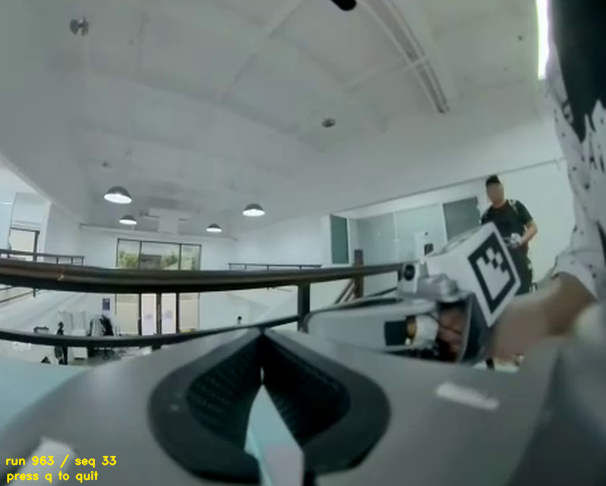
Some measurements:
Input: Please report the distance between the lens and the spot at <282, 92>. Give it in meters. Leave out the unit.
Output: 2.92
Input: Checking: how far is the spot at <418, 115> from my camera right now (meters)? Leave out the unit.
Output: 3.51
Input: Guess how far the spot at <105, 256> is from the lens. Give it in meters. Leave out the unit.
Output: 4.62
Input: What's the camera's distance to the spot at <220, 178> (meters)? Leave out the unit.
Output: 5.39
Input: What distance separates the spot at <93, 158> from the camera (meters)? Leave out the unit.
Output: 3.04
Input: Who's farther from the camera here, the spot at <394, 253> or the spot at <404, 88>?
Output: spot at <394, 253>
